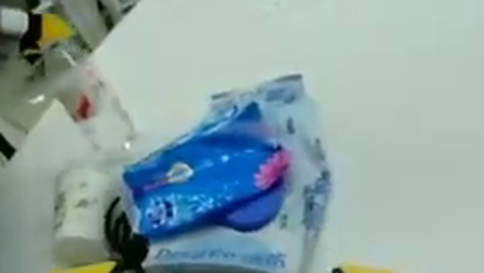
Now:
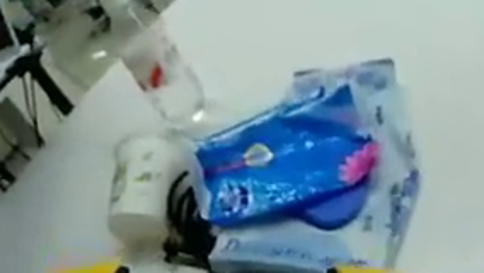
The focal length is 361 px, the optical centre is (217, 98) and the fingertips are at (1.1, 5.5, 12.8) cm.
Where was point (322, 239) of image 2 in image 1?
[243, 240]
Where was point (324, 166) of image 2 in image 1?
[240, 175]
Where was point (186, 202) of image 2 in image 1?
[122, 225]
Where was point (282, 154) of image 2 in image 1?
[201, 169]
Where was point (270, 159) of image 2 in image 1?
[190, 175]
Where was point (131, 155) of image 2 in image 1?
[69, 184]
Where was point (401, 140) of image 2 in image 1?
[311, 146]
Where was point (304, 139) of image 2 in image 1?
[220, 153]
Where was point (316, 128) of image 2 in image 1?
[230, 143]
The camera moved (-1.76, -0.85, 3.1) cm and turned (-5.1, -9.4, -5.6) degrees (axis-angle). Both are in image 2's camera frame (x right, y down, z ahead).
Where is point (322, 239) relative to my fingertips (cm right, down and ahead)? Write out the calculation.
Match in image 1: (243, 240)
Lens distortion: too large to triangulate
Estimated depth ≈ 20.9 cm
Right of the camera ≈ 6.7 cm
Down from the camera ≈ 8.9 cm
Offset = (right, down, depth) - fingertips = (6.7, 8.9, 20.9) - (1.1, 5.5, 12.8) = (5.6, 3.4, 8.1) cm
Would the fingertips close on that exact spot? no
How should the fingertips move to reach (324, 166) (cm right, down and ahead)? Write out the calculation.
Match in image 1: (240, 175)
Lens distortion: too large to triangulate
Estimated depth ≈ 24.3 cm
Right of the camera ≈ 7.6 cm
Down from the camera ≈ 4.8 cm
Offset = (right, down, depth) - fingertips = (7.6, 4.8, 24.3) - (1.1, 5.5, 12.8) = (6.5, -0.7, 11.5) cm
Would the fingertips close on that exact spot? no
